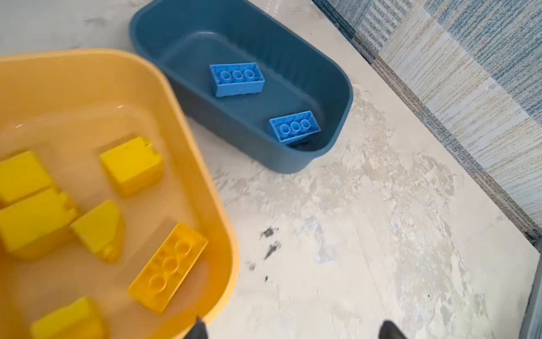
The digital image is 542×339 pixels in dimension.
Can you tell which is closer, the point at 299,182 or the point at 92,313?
the point at 92,313

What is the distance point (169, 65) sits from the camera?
1.170ft

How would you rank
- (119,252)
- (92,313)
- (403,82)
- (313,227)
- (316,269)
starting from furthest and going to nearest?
1. (403,82)
2. (313,227)
3. (316,269)
4. (119,252)
5. (92,313)

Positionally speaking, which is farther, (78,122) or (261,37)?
(261,37)

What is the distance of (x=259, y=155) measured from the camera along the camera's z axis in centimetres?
31.4

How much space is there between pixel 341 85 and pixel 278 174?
14.2 cm

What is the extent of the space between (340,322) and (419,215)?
0.192 m

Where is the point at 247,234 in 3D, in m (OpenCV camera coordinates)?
(-0.024, 0.065, 0.293)

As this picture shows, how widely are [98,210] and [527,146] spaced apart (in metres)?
0.598

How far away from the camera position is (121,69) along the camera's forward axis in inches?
10.91

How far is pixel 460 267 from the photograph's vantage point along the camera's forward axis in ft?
1.159

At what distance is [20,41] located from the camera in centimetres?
32.1

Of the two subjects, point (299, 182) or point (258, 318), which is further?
point (299, 182)

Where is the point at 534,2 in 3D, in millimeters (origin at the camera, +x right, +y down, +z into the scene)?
(359, -212, 347)

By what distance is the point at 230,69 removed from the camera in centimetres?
36.6

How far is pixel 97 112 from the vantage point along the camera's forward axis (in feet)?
0.981

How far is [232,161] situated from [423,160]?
1.019ft

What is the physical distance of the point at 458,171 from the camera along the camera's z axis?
1.455 feet

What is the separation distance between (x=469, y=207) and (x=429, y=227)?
106mm

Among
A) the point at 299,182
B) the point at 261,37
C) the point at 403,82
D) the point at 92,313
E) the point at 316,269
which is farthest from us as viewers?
the point at 403,82

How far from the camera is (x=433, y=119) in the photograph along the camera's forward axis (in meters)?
0.518

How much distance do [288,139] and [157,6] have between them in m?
0.198

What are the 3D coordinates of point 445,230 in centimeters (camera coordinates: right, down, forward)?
(25.6, 8.3, 37.5)
